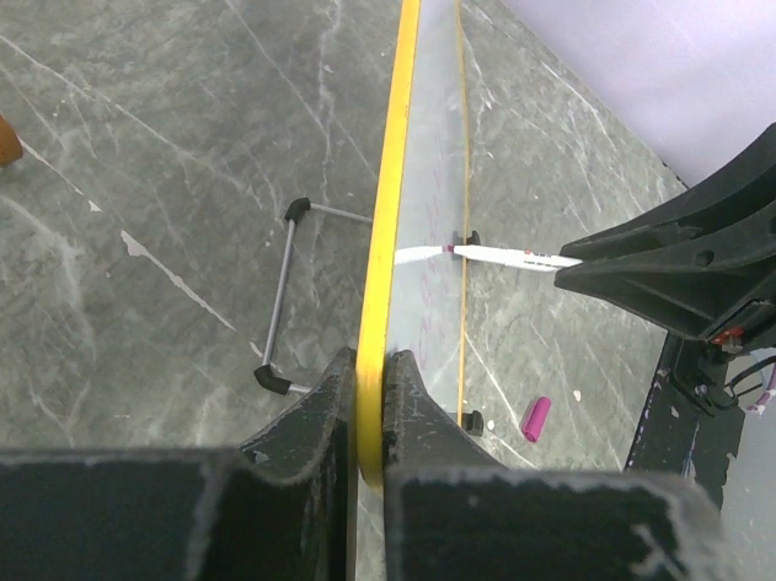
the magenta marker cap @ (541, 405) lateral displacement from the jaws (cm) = right 12.6
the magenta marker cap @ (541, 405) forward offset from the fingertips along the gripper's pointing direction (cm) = 13.7
